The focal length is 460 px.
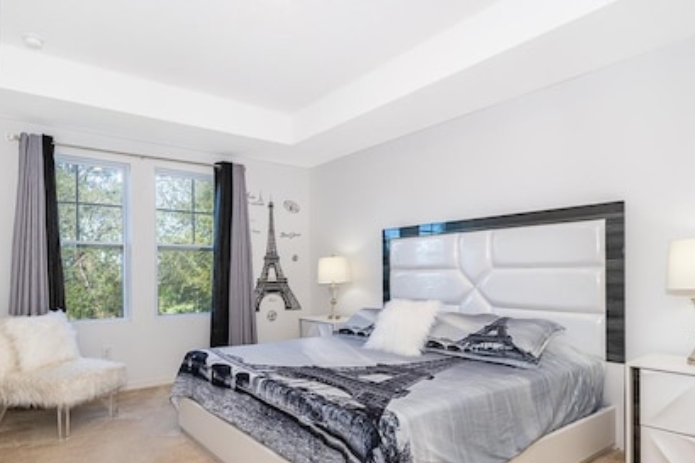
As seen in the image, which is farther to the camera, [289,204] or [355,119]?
[289,204]

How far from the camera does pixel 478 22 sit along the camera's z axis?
3.11 meters

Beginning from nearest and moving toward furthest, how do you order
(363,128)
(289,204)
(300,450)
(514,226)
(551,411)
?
1. (300,450)
2. (551,411)
3. (514,226)
4. (363,128)
5. (289,204)

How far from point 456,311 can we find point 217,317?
2.51 m

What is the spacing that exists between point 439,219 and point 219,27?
7.67 ft

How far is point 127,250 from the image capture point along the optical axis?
4.52 m

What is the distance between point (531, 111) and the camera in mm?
3643

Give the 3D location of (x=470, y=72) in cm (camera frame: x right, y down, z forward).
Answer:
(79, -102, 322)

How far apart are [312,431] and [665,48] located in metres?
3.04

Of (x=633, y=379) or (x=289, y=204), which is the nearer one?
(x=633, y=379)

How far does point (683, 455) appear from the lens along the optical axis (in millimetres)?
2346

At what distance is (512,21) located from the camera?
2.93 meters

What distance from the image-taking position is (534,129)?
11.9ft

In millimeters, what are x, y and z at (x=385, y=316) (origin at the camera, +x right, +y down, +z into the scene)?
(286, 667, 3561)

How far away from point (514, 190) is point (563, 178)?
14.4 inches

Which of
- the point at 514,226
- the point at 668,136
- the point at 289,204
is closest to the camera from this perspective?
the point at 668,136

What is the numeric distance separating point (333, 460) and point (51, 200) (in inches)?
139

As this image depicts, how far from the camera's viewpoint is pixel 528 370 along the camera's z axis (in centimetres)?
267

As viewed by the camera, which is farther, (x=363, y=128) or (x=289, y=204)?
(x=289, y=204)

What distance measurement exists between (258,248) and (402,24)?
9.94ft

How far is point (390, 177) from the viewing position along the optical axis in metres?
4.78

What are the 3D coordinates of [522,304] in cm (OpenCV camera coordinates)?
(128, 55, 345)

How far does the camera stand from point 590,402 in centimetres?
288
